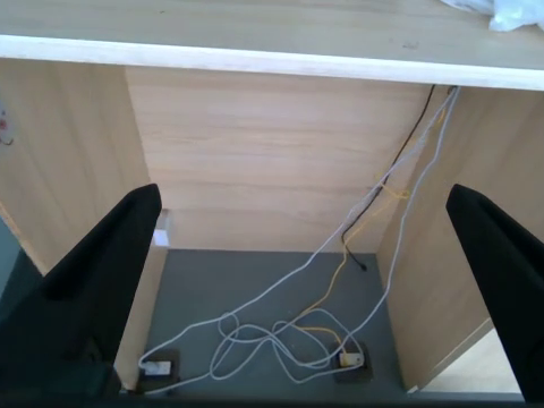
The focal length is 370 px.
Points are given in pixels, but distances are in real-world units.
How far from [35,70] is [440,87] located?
79.3 centimetres

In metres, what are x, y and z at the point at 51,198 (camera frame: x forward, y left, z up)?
(0.580, 0.333, 0.007)

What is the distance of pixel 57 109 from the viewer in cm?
58.7

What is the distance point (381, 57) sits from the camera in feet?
0.987

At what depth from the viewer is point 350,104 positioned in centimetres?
91.0

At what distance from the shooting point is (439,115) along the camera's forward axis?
0.891 metres

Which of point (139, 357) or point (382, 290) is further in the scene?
point (382, 290)

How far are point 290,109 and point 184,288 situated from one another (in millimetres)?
670

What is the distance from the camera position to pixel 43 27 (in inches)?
12.02

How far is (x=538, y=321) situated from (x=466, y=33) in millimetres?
353

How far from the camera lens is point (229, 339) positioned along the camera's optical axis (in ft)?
3.685

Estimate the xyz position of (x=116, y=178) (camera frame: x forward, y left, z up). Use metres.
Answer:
(0.823, 0.334, 0.054)

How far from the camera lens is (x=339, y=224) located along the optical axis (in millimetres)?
1224

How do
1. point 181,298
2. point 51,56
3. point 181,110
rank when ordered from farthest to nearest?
point 181,298
point 181,110
point 51,56

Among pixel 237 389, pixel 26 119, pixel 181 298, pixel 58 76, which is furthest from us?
pixel 181 298

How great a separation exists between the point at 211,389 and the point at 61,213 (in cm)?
67.6

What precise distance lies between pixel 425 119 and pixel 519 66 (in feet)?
2.114

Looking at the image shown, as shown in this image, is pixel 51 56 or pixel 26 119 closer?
pixel 51 56

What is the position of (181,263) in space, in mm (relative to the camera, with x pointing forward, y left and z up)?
(1277, 301, -201)

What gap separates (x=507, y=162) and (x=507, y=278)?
0.698 meters

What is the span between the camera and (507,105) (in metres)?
0.690

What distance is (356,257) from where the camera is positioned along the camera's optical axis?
1319mm
